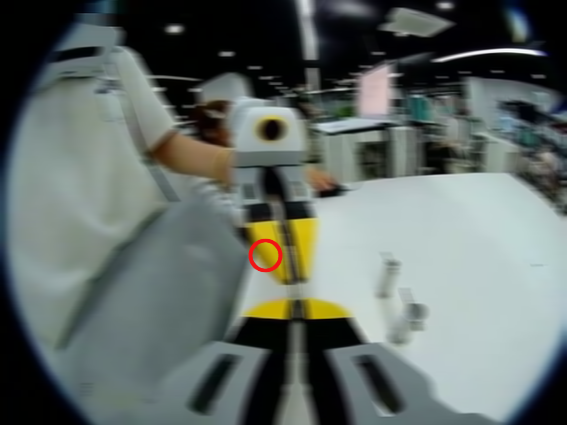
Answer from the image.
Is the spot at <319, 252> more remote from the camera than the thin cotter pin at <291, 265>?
Yes

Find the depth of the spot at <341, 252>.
I'd estimate 30.5 cm.

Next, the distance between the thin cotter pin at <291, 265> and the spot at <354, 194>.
It comes to 40.9 cm.

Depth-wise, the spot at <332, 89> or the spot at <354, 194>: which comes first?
The spot at <354, 194> is nearer the lens.

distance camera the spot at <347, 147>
Roughly 179.7 cm from the viewpoint.

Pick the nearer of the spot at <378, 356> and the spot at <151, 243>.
The spot at <378, 356> is closer to the camera.

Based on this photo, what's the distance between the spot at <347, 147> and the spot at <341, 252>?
Best guess: 175.2 cm.

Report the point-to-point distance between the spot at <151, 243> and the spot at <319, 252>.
Roughly 26.3 cm in a straight line.

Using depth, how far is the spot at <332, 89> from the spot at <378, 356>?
It comes to 578.6 cm.

